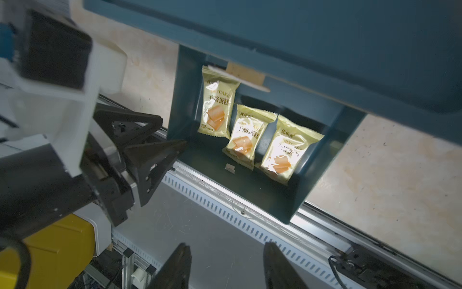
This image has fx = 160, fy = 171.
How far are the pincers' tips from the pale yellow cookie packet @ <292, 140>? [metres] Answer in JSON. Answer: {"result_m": 0.145}
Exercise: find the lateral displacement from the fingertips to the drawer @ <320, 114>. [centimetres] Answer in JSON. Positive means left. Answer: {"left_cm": -10.7}
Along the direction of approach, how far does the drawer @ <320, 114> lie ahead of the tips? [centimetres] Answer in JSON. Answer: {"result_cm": 13.5}
